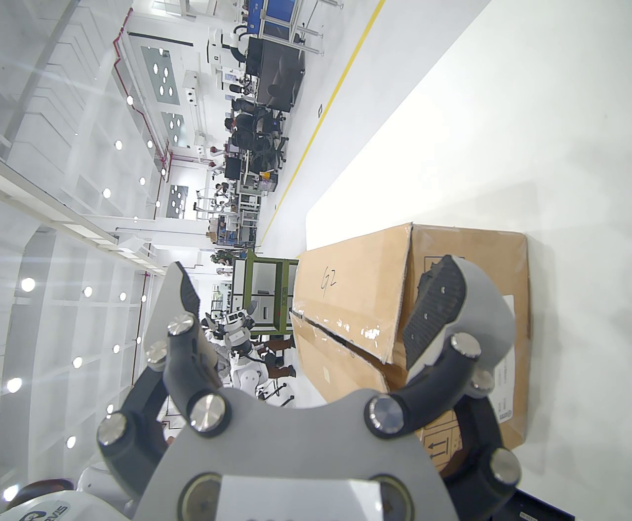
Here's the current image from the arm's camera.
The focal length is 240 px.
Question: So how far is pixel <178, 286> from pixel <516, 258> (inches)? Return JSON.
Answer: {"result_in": 12.2}

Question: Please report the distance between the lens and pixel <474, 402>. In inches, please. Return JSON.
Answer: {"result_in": 2.7}

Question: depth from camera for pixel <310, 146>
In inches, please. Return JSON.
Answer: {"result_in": 119.7}

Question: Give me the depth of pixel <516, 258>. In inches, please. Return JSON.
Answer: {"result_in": 9.3}

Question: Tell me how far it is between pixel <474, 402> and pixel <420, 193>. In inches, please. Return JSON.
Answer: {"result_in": 15.3}

